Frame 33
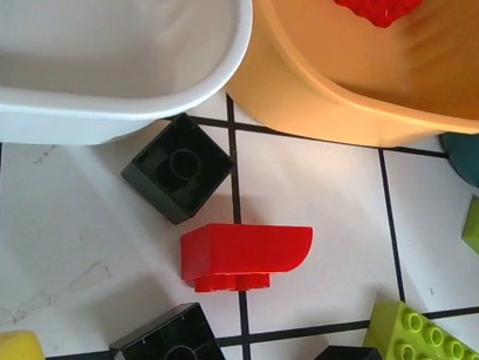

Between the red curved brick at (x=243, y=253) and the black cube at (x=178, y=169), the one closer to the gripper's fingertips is the red curved brick.
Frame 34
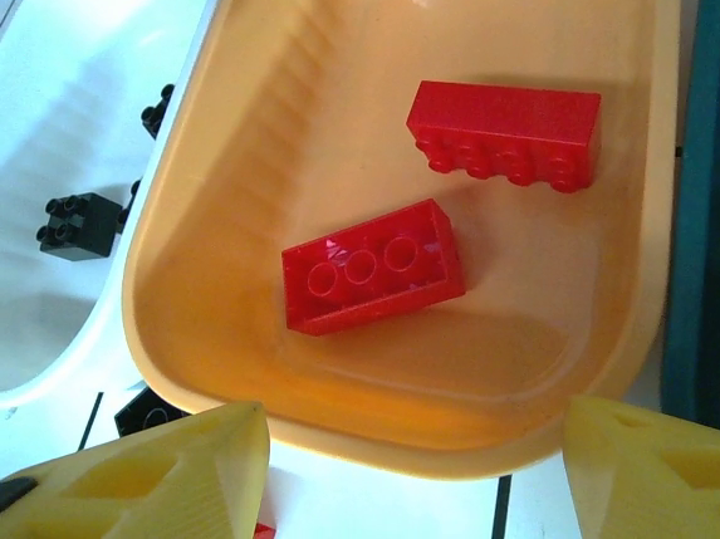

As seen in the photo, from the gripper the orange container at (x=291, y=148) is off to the left.
